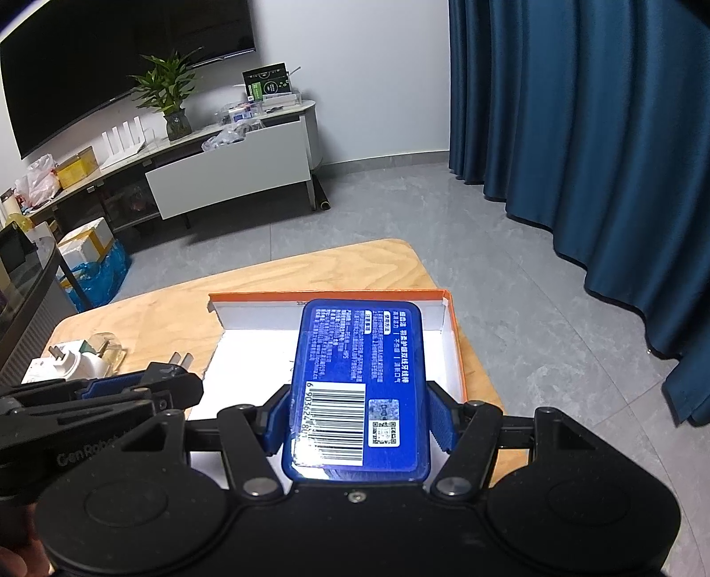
The direct distance between the surface at (490, 414) and the surface at (300, 149) works out to 46 inches.
The direct distance between the surface at (201, 163) and the surface at (440, 409) works out to 47 inches.
The direct distance between the surface at (398, 102) and the surface at (530, 108) works out to 28 inches.
When the surface at (440, 409) and the surface at (300, 149) are compared by distance to the camera, the closer is the surface at (440, 409).
The estimated depth of the surface at (201, 163) from the camera is 39 inches.
